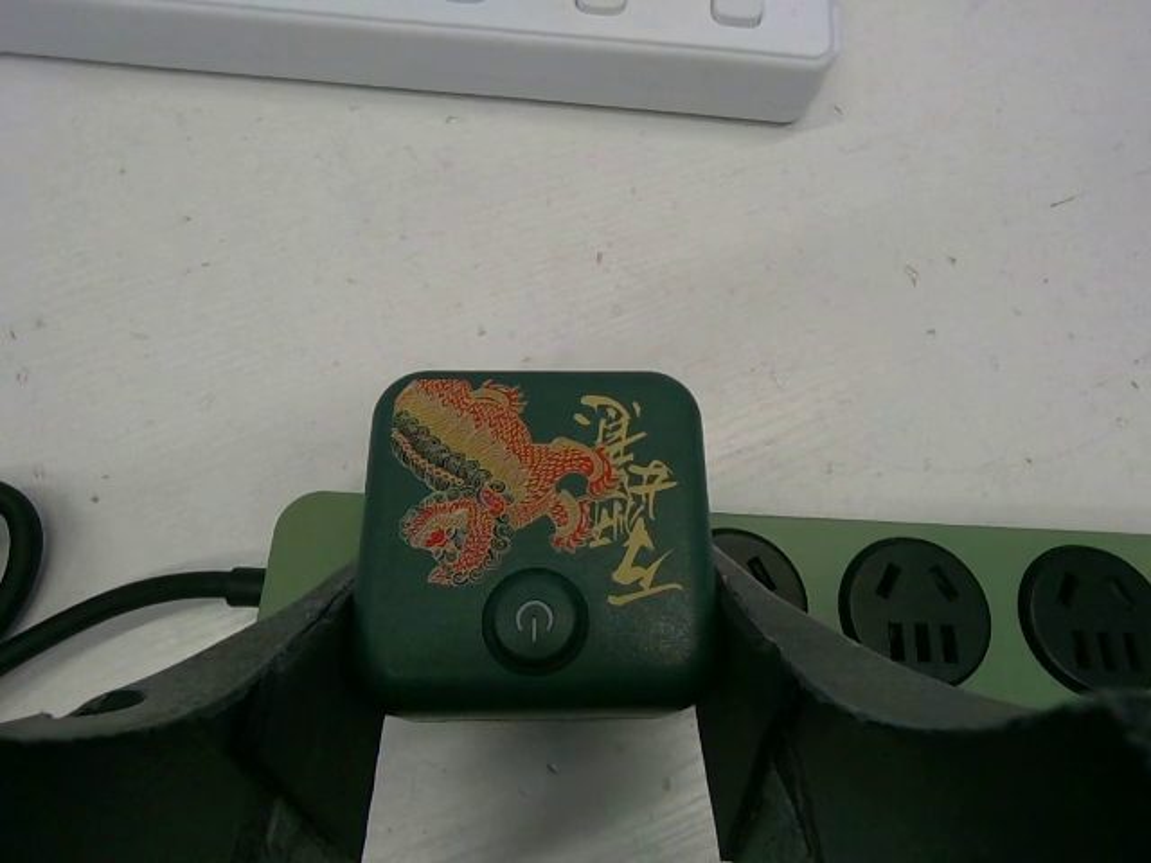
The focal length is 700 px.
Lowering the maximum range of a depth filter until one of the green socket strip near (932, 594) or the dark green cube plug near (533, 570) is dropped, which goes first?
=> the green socket strip
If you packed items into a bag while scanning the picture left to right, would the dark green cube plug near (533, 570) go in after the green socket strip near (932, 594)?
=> no
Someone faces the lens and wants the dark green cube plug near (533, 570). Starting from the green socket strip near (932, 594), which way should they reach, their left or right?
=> right
